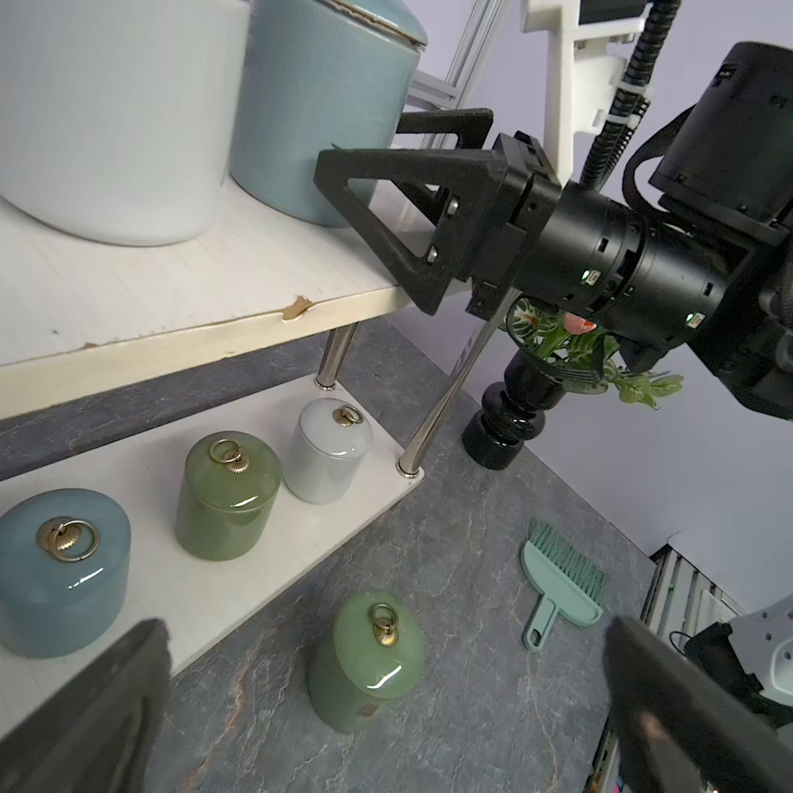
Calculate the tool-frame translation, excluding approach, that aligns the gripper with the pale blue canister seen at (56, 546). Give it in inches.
The alignment correction needed for the pale blue canister seen at (56, 546) in the gripper's own frame is 7.3 in left and 4.1 in down.

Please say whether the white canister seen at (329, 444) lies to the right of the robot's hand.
No.

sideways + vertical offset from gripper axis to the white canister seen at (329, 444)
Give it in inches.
The alignment correction needed for the white canister seen at (329, 444) in gripper coordinates is 1.7 in left and 5.4 in down.

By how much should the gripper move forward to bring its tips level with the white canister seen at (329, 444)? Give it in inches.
11.1 in or so.

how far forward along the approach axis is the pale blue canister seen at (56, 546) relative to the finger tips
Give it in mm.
130 mm forward.

